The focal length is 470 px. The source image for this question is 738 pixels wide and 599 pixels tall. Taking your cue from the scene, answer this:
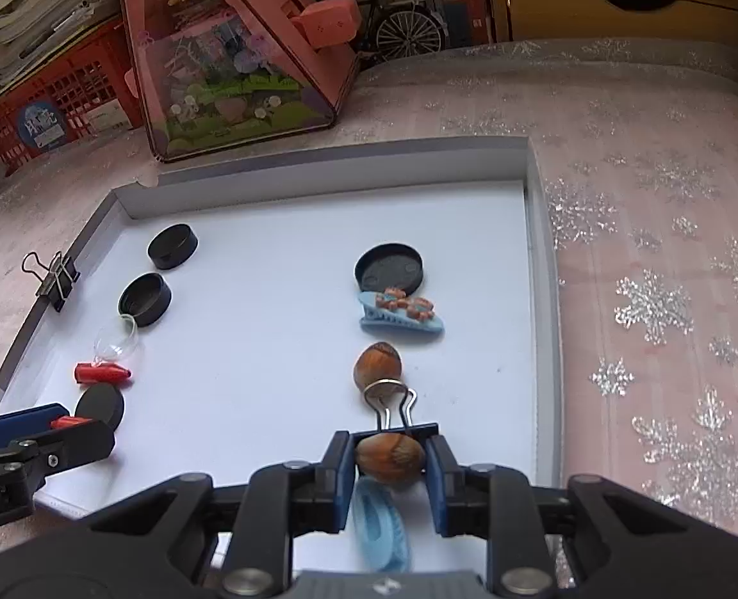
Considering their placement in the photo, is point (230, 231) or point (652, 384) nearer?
point (652, 384)

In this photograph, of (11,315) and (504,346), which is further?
(11,315)

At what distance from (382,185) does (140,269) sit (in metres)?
0.172

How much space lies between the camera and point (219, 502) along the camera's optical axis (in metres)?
0.083

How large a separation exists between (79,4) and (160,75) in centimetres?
16.5

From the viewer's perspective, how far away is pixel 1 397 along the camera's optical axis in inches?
8.89

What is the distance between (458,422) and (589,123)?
24.3 centimetres

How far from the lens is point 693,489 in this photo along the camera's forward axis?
143 mm

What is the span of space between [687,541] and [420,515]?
0.117 metres

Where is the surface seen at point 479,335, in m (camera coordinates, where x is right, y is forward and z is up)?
(0.049, 0.210, -0.016)

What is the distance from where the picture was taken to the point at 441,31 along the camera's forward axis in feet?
1.304

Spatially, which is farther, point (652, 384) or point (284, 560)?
point (652, 384)

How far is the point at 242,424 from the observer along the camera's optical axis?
0.208 meters

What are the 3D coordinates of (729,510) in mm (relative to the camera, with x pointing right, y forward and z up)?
(140, 133, -80)

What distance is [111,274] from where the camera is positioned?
0.306 metres

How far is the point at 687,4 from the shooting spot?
0.292 m

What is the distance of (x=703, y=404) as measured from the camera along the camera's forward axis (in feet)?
0.534

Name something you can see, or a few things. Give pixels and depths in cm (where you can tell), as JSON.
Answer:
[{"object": "decorated blue clip", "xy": [400, 317], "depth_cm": 21.1}, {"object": "light blue hair clip", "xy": [382, 531], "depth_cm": 15.0}, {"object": "black lid", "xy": [390, 267], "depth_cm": 24.1}, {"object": "black binder clip", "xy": [395, 416]}, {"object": "brown hazelnut", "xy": [390, 457], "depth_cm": 14.5}]
